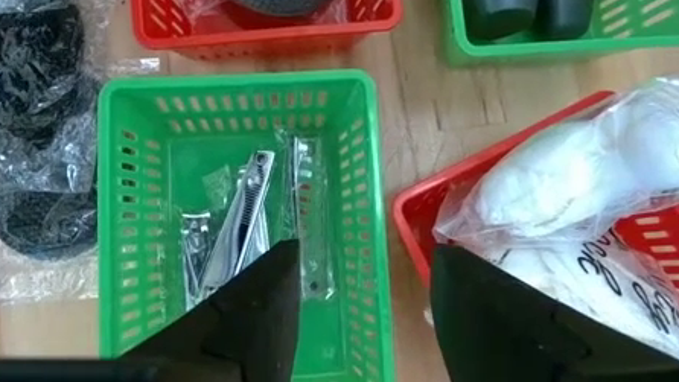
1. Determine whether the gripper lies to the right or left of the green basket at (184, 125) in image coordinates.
right
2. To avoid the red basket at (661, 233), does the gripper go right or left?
left
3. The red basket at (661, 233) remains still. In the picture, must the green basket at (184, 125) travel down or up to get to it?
down
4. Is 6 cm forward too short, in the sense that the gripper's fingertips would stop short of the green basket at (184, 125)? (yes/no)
yes
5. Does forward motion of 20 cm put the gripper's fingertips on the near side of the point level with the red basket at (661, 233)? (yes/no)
no
